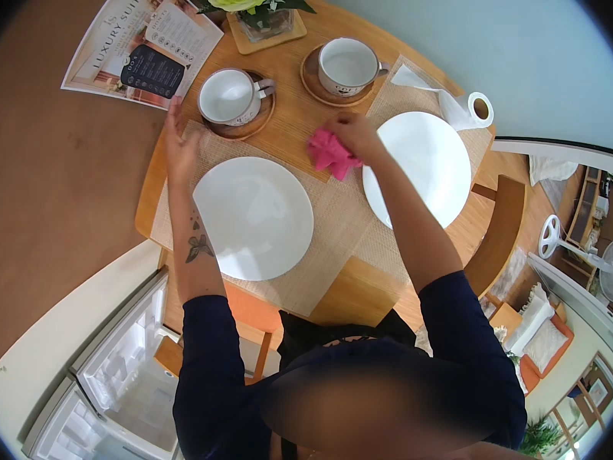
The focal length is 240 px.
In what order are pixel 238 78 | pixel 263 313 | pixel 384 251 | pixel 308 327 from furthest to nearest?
1. pixel 263 313
2. pixel 308 327
3. pixel 384 251
4. pixel 238 78

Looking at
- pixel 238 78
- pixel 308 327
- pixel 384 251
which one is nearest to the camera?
pixel 238 78

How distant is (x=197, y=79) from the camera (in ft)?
1.266

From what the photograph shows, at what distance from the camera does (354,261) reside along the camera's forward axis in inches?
20.08

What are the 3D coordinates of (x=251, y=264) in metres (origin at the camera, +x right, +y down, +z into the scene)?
(-0.120, 0.075, 0.503)

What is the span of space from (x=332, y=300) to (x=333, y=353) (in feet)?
0.856

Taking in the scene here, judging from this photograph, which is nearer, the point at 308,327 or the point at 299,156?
the point at 299,156

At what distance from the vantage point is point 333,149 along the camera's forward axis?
0.351 metres

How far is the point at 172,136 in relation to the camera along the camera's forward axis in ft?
0.993

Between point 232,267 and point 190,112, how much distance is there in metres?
0.353

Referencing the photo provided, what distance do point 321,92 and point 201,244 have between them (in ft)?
1.155

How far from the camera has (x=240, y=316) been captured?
948 mm

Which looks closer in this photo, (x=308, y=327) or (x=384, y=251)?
(x=384, y=251)

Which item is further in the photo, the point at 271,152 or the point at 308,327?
the point at 308,327

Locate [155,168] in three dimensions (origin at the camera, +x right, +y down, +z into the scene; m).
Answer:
(-0.344, -0.143, 0.445)

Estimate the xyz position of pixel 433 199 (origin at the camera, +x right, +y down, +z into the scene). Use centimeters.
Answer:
(27.7, -6.8, 45.7)

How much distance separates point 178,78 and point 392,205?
1.517 feet

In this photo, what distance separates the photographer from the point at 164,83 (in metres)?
0.320

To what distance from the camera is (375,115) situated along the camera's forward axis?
1.371 feet

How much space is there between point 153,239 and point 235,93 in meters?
0.388

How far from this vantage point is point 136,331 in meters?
0.984

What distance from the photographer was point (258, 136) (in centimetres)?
42.9

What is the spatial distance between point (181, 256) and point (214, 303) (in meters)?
0.090
